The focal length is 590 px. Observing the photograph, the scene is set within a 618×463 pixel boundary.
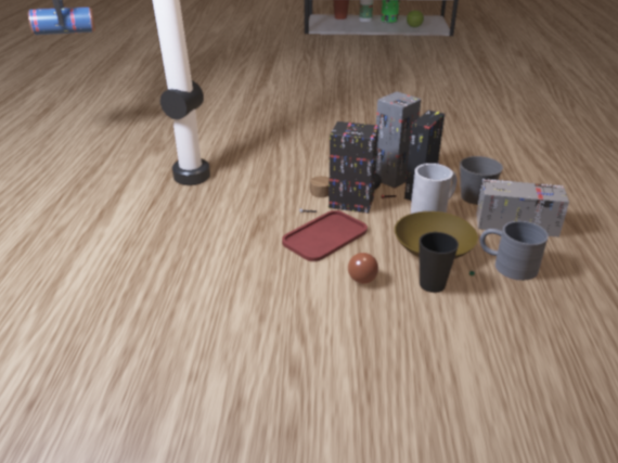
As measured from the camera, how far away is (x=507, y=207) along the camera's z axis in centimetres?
118.5

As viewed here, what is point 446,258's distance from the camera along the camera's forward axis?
1.000 m

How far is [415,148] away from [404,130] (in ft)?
0.227

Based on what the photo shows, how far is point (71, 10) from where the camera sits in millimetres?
1309

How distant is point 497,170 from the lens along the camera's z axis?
1306 mm

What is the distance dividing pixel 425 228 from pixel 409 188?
137 mm

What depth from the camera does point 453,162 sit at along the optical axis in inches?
58.44

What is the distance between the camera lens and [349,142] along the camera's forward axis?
3.929 feet

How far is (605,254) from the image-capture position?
1.152 m

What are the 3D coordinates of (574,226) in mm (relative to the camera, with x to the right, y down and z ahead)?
(555, -11, 1236)

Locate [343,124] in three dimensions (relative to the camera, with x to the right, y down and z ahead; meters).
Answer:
(0.072, -0.226, 1.241)

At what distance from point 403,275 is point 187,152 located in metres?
0.588

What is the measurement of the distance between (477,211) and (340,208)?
0.292 meters

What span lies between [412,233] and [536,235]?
233 millimetres

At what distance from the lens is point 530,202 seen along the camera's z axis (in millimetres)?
1170

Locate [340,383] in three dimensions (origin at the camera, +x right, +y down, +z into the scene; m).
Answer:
(0.048, 0.227, 0.874)

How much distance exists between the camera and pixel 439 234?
1.046 meters

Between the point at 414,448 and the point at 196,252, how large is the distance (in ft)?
1.899
